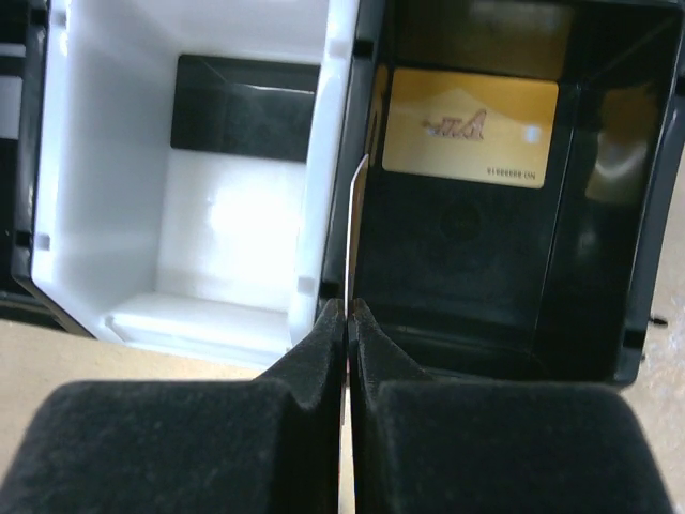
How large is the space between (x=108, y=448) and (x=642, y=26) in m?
0.21

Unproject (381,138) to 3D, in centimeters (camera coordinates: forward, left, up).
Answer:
(22.8, -1.7, 6.7)

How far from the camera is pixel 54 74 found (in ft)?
0.56

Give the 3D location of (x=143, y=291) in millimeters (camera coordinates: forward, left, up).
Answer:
(239, 118, -17)

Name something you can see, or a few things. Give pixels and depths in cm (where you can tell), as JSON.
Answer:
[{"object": "black card", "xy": [252, 107], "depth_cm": 23.3}, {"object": "thin card", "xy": [355, 214]}, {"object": "gold card", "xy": [471, 127], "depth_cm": 22.3}]

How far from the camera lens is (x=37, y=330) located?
26.2 cm

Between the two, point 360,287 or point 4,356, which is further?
point 4,356

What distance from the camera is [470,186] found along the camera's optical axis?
22.6 cm

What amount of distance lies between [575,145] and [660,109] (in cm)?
6.4

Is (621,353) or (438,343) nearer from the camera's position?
(621,353)

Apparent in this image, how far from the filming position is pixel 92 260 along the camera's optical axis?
19.4cm

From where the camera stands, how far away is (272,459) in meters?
0.03

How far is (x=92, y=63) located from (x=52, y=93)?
22 mm

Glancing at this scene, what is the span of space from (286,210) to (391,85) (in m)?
0.09

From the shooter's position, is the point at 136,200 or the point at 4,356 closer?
the point at 136,200

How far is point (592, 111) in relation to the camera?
200 millimetres

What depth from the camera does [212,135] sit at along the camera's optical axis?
0.24 m

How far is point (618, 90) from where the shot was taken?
0.18 m
